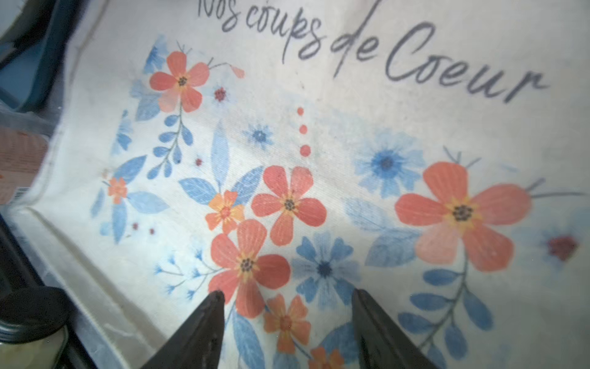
**Question:** Is it the spot at pixel <325, 351> or the spot at pixel <57, 248> that's farther from the camera?
**Answer:** That's the spot at pixel <57, 248>.

**Question:** Where along the depth axis is the spot at pixel <417, 248>, counting from the camera? A rough figure will do.
**Answer:** 9cm, roughly.

**Question:** I need to know which is nearer the camera, the spot at pixel <48, 188> or the spot at pixel <458, 235>.
**Answer:** The nearer one is the spot at pixel <458, 235>.

**Question:** The spot at pixel <467, 204> — depth? A rough figure will do.
**Answer:** Roughly 8cm from the viewpoint.

**Question:** depth of the spot at pixel <336, 266>
A rough figure will do.
**Answer:** 10cm, roughly.

**Question:** I need the actual distance from the spot at pixel <57, 248> to the spot at pixel <467, 204>, not the on-screen one. A rough figure will do.
**Answer:** Roughly 26cm.

